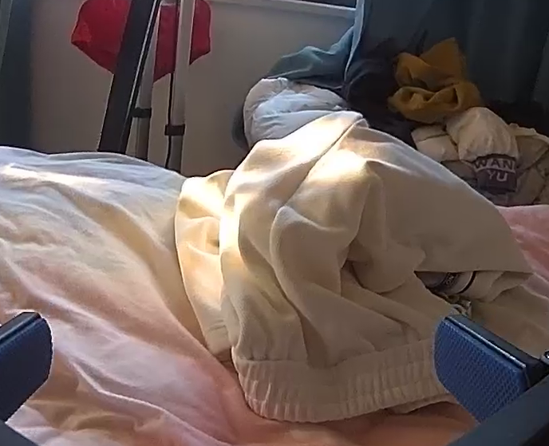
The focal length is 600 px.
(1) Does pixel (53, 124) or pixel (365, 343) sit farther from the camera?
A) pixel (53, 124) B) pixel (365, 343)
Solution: A
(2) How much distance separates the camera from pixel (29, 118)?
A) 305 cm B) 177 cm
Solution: B
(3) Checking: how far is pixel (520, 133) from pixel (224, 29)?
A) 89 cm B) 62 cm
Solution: A
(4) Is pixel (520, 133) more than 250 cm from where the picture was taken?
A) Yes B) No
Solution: B
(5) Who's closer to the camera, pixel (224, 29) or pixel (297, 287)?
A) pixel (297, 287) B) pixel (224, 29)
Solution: A
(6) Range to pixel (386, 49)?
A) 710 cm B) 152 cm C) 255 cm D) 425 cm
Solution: B
